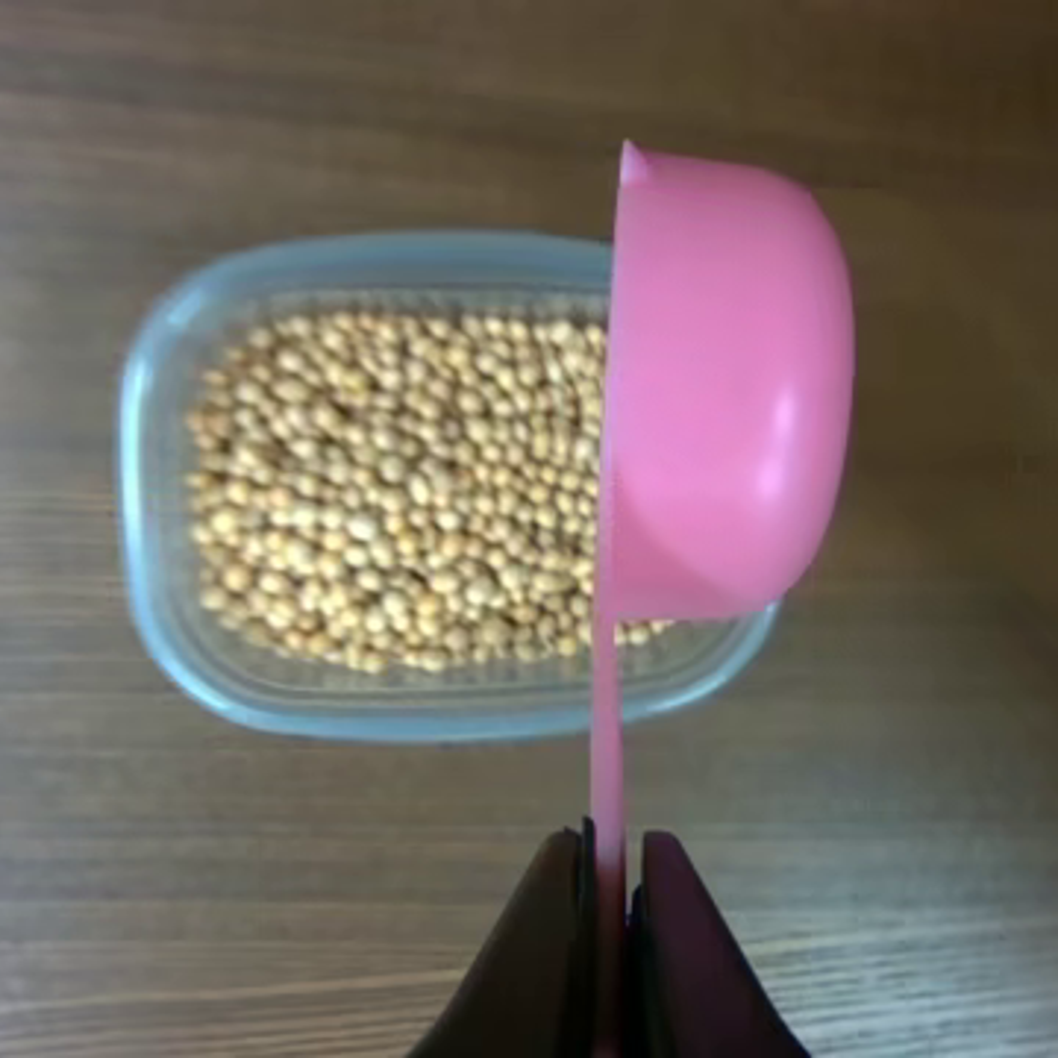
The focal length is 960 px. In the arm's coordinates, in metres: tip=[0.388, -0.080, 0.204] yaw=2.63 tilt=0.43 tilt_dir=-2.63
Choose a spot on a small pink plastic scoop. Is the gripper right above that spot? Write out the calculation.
Small pink plastic scoop: at (730, 289)
Spot straight below the gripper: (473, 621)
Gap right in the image: about 0.020 m
Gap up in the image: about 0.063 m
Image right, in the arm's axes = (cos(yaw), sin(yaw)) = (cos(2.63), sin(2.63)) = (-0.872, 0.490)
Image up, in the arm's axes = (-sin(yaw), cos(yaw)) = (-0.490, -0.872)
Move = gap right * image right + gap up * image up = 0.020 * (-0.872, 0.490) + 0.063 * (-0.490, -0.872) = (-0.048, -0.045) m
New position = tip + move = (0.388, -0.080) + (-0.048, -0.045) = (0.340, -0.125) m
Length of the move = sqrt((-0.048)^2 + (-0.045)^2) = 0.066 m
Lined up (within 0.02 m)? 0.066 >= 0.02, so no
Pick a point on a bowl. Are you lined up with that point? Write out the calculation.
Bowl: at (521, 274)
Spot straight below the gripper: (473, 621)
Gap right in the image: about 0.011 m
Gap up in the image: about 0.087 m
Image right, in the arm's axes = (cos(yaw), sin(yaw)) = (cos(2.63), sin(2.63)) = (-0.872, 0.490)
Image up, in the arm's axes = (-sin(yaw), cos(yaw)) = (-0.490, -0.872)
Move = gap right * image right + gap up * image up = 0.011 * (-0.872, 0.490) + 0.087 * (-0.490, -0.872) = (-0.052, -0.070) m
New position = tip + move = (0.388, -0.080) + (-0.052, -0.070) = (0.336, -0.150) m
Length of the move = sqrt((-0.052)^2 + (-0.070)^2) = 0.087 m
Lined up (within 0.02 m)? 0.087 >= 0.02, so no
